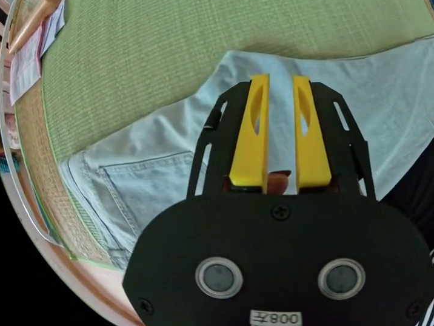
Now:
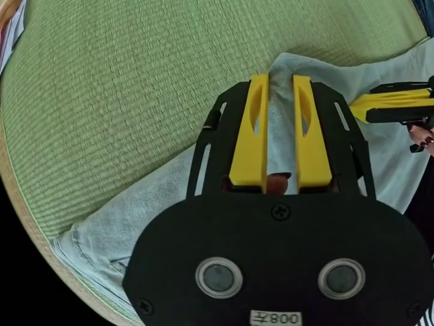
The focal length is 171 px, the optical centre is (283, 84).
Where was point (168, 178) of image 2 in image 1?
[144, 121]
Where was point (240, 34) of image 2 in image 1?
[206, 28]
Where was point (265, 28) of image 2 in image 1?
[227, 23]
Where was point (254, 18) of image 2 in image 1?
[219, 15]
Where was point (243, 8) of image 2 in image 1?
[212, 8]
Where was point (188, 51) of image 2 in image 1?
[169, 41]
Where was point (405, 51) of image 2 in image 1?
[398, 44]
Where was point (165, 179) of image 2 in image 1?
[143, 122]
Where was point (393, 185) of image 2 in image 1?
hidden
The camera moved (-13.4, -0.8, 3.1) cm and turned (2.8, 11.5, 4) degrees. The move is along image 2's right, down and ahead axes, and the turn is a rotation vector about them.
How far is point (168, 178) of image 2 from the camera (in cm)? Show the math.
In image 1: (144, 121)
Lens distortion: too large to triangulate
Depth by eye: about 12.7 cm
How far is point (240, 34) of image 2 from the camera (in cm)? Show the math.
In image 1: (206, 28)
Lens distortion: too large to triangulate
Depth by eye: about 20.9 cm
